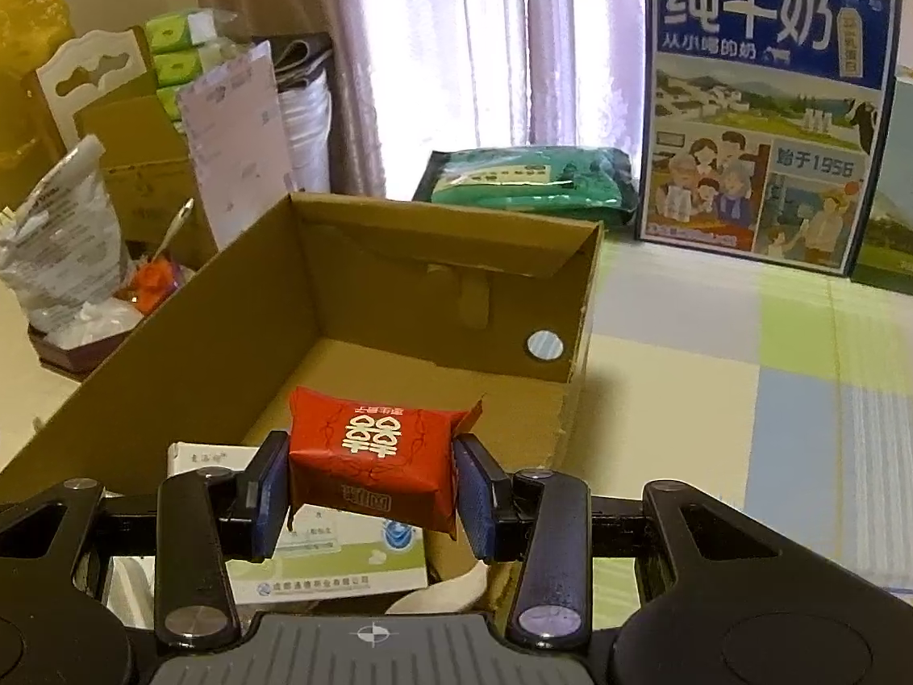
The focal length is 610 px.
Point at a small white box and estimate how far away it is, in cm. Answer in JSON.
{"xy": [331, 554], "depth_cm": 26.1}
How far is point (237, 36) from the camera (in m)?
1.298
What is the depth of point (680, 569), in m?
0.062
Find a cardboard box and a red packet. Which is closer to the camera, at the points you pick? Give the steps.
Cardboard box: at (339, 295), depth ≈ 44.6 cm
Red packet: at (375, 459), depth ≈ 13.2 cm
Depths: 13.2 < 44.6
Closer to the camera: red packet
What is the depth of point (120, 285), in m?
1.054
